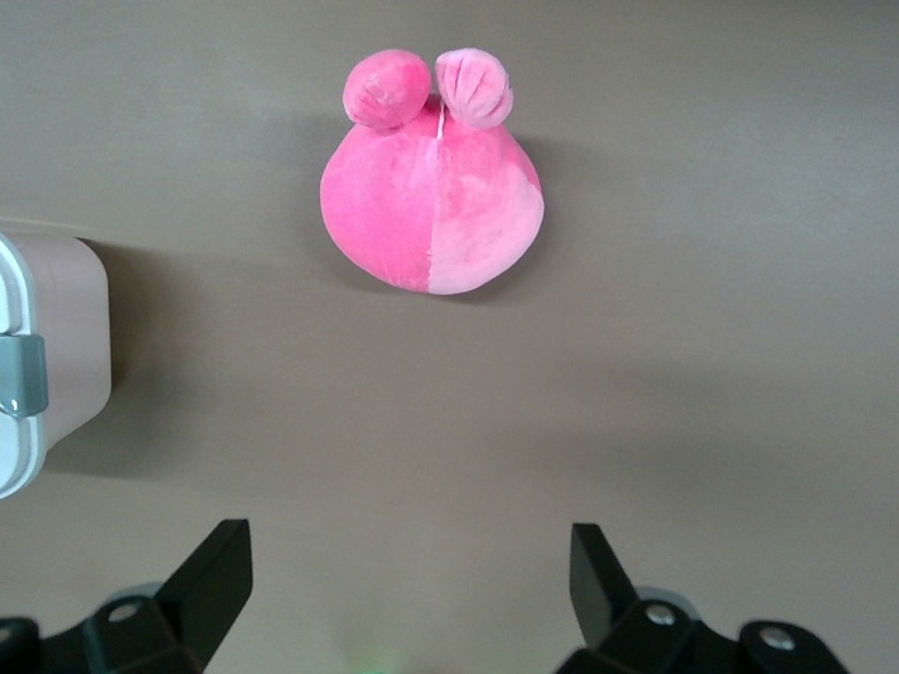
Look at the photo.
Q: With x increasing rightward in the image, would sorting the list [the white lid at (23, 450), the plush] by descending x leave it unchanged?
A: no
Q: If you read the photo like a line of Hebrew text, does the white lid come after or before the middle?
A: after
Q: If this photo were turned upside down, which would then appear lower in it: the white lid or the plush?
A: the plush
